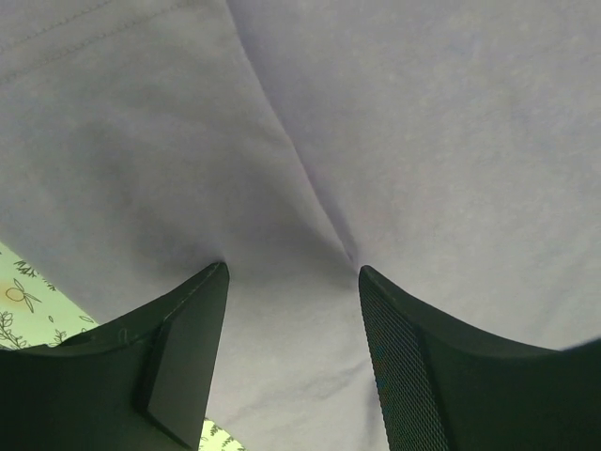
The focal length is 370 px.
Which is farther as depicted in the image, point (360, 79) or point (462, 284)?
point (462, 284)

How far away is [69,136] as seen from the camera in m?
0.120

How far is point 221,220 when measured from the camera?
14.1cm

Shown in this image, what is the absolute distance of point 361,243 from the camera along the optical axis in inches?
6.00

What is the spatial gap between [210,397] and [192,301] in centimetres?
11.1

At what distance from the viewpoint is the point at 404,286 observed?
16.6 centimetres

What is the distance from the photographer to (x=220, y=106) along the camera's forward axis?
0.120 metres

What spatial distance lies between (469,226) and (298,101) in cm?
8.9

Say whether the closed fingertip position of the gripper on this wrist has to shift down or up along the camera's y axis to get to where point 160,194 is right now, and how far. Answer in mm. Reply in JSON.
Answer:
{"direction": "up", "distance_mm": 30}

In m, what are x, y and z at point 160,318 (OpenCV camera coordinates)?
(-0.032, 0.022, 0.088)

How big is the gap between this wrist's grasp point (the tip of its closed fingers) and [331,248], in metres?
0.020

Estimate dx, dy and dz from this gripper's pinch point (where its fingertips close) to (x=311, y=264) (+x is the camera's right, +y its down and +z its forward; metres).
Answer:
(0.009, -0.003, 0.005)

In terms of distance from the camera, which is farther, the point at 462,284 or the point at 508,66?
the point at 462,284

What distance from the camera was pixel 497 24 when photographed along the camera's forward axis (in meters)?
0.117

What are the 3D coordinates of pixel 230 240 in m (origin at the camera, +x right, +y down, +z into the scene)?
(-0.025, 0.004, 0.145)

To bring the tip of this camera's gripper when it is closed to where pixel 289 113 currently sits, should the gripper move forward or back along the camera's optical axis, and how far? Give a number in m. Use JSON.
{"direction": "back", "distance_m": 0.026}

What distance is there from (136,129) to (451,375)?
0.374 ft

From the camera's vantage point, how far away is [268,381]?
188mm

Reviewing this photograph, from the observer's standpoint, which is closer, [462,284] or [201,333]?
[201,333]

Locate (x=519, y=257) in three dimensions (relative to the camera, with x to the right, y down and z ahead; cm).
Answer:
(10.2, 1.3, 16.5)

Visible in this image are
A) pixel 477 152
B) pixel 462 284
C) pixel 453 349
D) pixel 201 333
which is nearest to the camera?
pixel 453 349

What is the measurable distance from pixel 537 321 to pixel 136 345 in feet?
0.645

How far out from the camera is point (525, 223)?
0.156 meters

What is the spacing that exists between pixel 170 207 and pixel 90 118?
0.039 meters

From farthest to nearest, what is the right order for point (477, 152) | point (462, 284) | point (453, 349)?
1. point (462, 284)
2. point (477, 152)
3. point (453, 349)

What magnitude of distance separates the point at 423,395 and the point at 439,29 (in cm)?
10.7

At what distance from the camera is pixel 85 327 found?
0.523 feet
